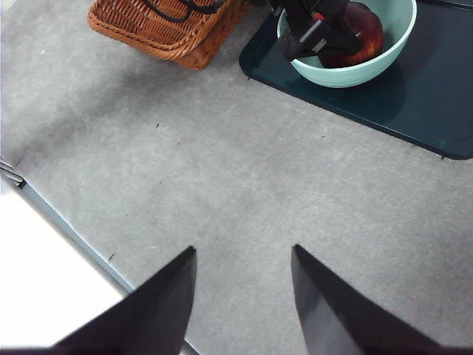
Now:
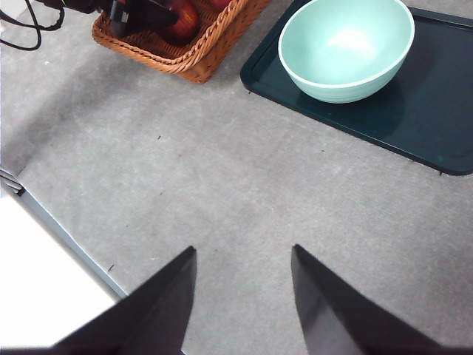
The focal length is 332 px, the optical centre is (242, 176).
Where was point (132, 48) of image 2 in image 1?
[128, 34]
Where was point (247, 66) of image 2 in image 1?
[246, 51]
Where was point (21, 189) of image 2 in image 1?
[22, 182]
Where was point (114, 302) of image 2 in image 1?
[114, 292]
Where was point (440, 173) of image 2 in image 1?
[442, 157]
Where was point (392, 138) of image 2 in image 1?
[393, 123]
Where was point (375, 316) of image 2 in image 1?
on the gripper
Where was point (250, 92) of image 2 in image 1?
[249, 78]
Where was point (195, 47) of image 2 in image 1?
[192, 32]
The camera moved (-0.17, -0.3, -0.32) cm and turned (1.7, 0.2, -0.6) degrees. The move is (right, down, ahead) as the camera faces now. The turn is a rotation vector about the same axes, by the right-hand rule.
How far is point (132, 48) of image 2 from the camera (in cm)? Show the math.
Same point in image 1: (128, 34)
Lens distortion: small
Without the rotation = (128, 34) rotated by (-1.7, -0.2, 0.6) degrees = (130, 44)
Disparity in y = 44 − 48 = -4 px, too small to triangulate
Depth ≈ 39.3 cm
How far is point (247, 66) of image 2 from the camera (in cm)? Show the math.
Same point in image 1: (246, 51)
Lens distortion: small
Without the rotation = (246, 51) rotated by (-1.7, -0.2, 0.6) degrees = (246, 62)
Disparity in y = 62 − 66 = -4 px, too small to triangulate
Depth ≈ 40.4 cm
